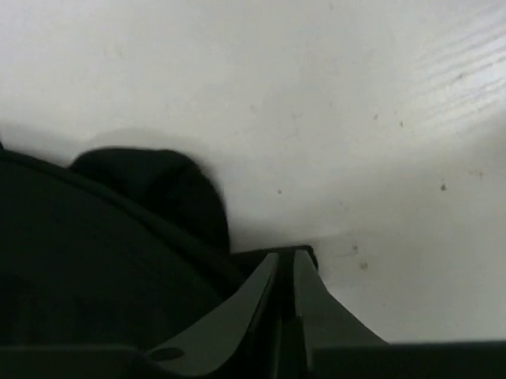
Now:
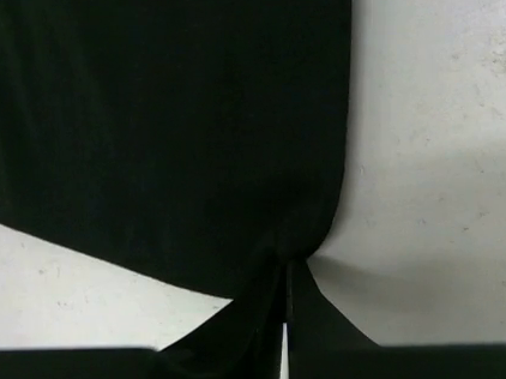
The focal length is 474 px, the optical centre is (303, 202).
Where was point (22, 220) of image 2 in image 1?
out of view
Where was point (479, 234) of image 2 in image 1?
out of view
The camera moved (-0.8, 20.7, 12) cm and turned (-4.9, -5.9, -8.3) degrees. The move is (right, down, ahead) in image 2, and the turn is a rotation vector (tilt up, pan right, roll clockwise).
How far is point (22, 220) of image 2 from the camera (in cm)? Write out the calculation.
Match in image 1: out of view, so can't triangulate
Estimated depth ≈ 23.6 cm
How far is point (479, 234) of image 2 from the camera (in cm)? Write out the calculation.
Match in image 1: out of view, so can't triangulate
Estimated depth ≈ 12.0 cm
